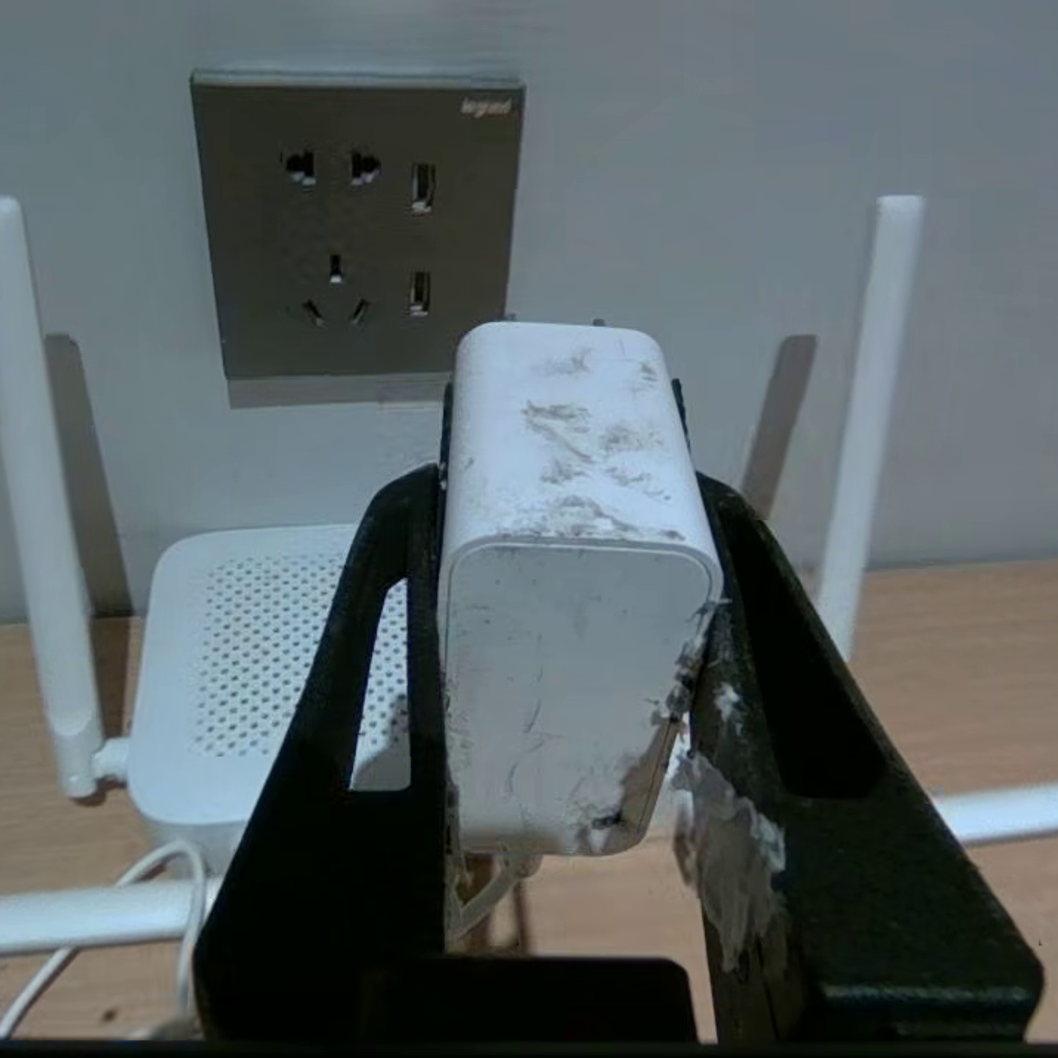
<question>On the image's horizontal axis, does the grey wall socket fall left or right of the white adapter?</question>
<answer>Left.</answer>
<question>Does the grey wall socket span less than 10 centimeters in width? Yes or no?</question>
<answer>Yes.</answer>
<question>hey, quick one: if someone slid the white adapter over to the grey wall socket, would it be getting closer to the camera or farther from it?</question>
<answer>Farther.</answer>
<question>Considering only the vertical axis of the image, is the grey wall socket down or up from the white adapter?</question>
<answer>Up.</answer>
